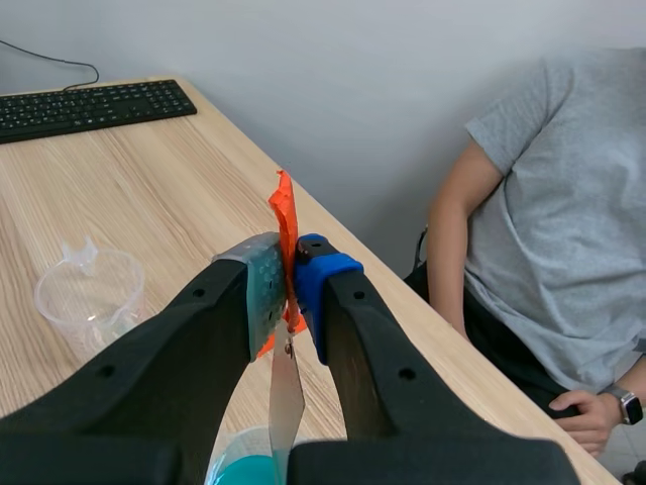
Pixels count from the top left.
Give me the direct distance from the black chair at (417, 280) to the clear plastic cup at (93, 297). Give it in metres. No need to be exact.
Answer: 0.69 metres
